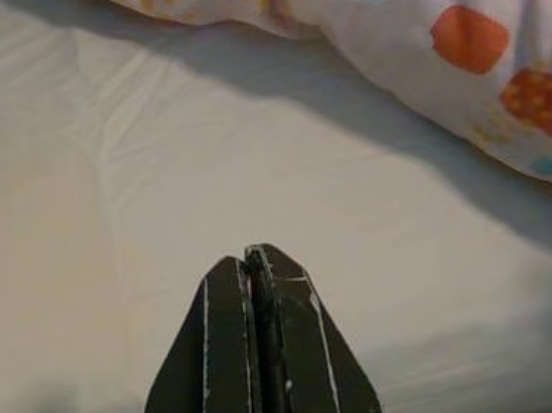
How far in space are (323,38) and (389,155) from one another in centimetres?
8.0

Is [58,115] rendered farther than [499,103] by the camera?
Yes

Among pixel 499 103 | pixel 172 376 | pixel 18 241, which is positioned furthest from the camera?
pixel 18 241

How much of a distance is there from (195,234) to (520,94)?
15.9cm

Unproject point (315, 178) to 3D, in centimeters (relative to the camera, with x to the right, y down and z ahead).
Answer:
(2.0, -1.4, 31.3)

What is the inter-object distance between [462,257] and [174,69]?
190mm

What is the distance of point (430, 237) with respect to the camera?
296 millimetres

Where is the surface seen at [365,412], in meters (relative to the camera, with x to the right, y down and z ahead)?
(0.011, 0.025, 0.073)

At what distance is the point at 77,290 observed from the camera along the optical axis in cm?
29.1

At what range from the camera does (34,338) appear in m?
0.280

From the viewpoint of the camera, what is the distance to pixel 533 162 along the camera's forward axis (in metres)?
0.277

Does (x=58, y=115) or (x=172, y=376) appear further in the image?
(x=58, y=115)

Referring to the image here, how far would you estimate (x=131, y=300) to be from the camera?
11.35 inches

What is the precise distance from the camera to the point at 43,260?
29.9 centimetres

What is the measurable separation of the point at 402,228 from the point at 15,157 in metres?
0.215

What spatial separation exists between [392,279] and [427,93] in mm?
88

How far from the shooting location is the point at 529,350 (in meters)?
0.286

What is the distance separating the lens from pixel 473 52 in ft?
0.838

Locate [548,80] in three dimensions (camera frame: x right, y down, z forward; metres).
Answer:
(0.106, -0.050, 0.249)

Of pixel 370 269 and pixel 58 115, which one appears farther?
pixel 58 115

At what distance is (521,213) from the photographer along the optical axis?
11.68 inches

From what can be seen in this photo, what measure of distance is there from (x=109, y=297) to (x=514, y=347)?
0.190m

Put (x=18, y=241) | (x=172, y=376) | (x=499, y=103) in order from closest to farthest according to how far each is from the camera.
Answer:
1. (x=172, y=376)
2. (x=499, y=103)
3. (x=18, y=241)
